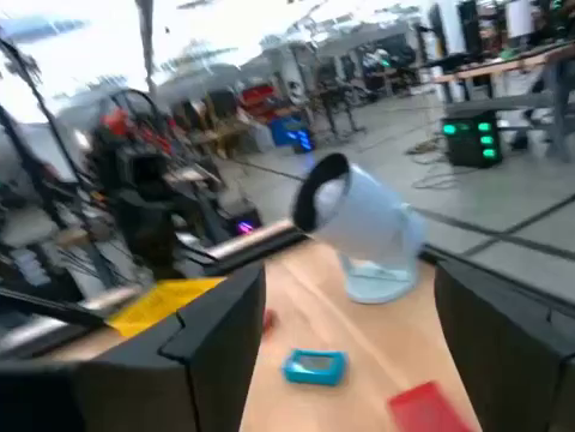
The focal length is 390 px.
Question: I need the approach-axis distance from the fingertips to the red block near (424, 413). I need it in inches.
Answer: 5.1 in.

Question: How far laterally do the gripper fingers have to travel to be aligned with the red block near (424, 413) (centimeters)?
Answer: Right: 7.1 cm.

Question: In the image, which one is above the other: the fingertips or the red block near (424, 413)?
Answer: The fingertips.

